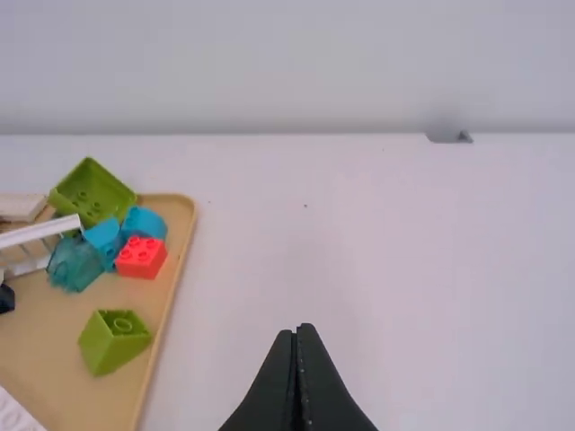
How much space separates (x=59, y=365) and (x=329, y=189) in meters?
0.306

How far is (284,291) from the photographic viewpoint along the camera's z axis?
0.304m

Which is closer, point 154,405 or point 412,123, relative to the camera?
point 154,405

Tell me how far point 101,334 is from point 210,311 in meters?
0.081

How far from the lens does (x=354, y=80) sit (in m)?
0.513

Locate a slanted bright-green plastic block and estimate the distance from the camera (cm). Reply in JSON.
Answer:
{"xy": [113, 341], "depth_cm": 23.2}

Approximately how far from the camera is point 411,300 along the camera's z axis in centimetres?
29.9

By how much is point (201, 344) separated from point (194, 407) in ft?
0.150

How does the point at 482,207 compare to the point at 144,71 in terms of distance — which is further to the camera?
the point at 144,71

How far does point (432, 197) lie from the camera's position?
411mm

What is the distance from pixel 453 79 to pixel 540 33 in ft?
0.400

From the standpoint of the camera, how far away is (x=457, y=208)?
39.5cm

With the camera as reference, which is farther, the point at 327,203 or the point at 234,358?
the point at 327,203

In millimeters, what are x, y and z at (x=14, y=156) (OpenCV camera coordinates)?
(-379, -84, 470)

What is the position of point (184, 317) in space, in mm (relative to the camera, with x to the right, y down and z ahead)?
(-89, 80, 283)

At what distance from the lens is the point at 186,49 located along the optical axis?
479mm

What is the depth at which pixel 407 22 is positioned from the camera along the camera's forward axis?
46.7 cm

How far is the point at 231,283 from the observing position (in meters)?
0.310
